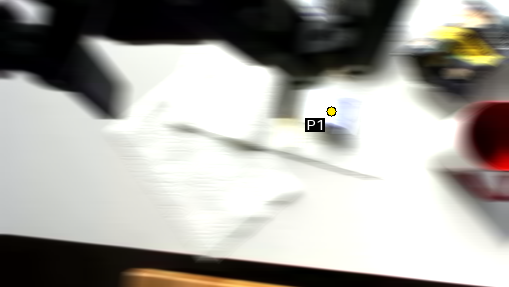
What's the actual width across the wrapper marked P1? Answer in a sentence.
Measured across, the wrapper marked P1 comes to 58 mm.
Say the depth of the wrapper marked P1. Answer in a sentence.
The wrapper marked P1 has a depth from the camera of 469 mm.
